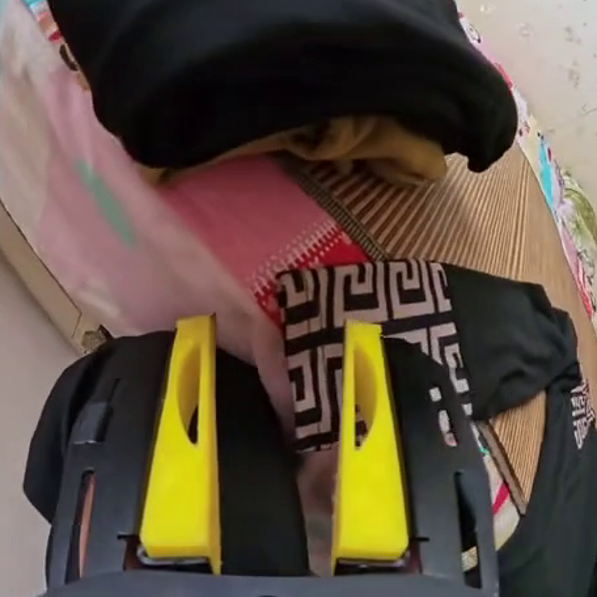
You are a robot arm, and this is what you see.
Input: I'd like the distance from the camera to the point at (271, 297).
a. 29 cm
b. 21 cm
Output: b
Input: What's the depth to the point at (411, 257)?
a. 54 cm
b. 28 cm
c. 14 cm
d. 7 cm
Output: b
Input: Camera-to-point at (423, 187) range?
a. 8 cm
b. 13 cm
c. 34 cm
d. 21 cm
Output: c
